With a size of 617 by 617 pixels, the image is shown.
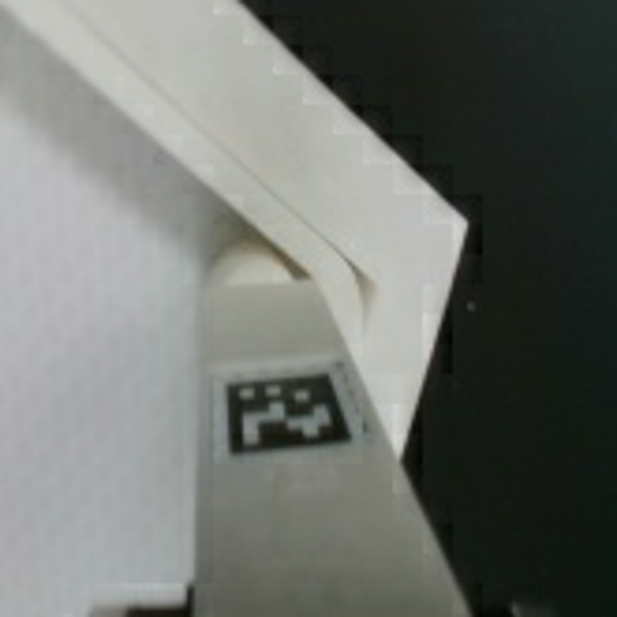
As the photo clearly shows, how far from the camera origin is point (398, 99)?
0.192 metres

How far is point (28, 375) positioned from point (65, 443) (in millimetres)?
16

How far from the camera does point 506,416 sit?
213mm

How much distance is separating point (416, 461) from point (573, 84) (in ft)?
0.289

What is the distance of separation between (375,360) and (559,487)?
93 mm

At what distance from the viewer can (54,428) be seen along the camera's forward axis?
18.0 centimetres

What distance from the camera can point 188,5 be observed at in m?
0.150

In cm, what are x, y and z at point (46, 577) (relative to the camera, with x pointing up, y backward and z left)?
(-4.8, -18.4, 8.4)

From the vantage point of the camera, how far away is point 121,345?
18.2 centimetres

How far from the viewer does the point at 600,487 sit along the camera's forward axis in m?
0.224

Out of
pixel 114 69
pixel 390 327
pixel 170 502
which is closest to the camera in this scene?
pixel 114 69

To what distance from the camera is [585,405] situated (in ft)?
0.718

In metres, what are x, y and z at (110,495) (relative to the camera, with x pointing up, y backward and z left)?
(-0.034, -0.186, 0.064)

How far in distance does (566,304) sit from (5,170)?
0.185m

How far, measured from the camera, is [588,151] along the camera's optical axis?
0.208 meters

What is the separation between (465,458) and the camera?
0.212 meters

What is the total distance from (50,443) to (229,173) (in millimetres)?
77

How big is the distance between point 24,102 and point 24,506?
0.229 feet

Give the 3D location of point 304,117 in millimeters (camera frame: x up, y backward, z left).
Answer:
(29, -158, 1)

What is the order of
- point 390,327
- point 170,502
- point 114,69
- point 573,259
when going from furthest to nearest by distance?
point 573,259 > point 170,502 > point 390,327 > point 114,69

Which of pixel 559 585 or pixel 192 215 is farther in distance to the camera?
pixel 559 585

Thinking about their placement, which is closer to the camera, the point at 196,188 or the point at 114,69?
the point at 114,69

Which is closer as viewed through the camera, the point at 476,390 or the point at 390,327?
the point at 390,327
